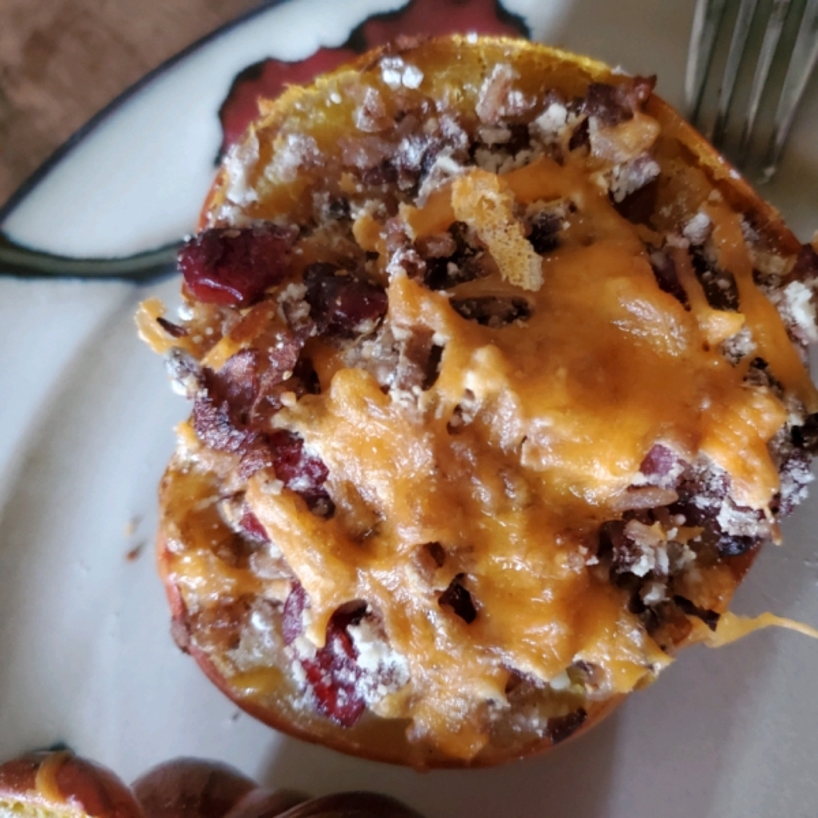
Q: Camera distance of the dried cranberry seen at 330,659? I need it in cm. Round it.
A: 17 cm from the camera.
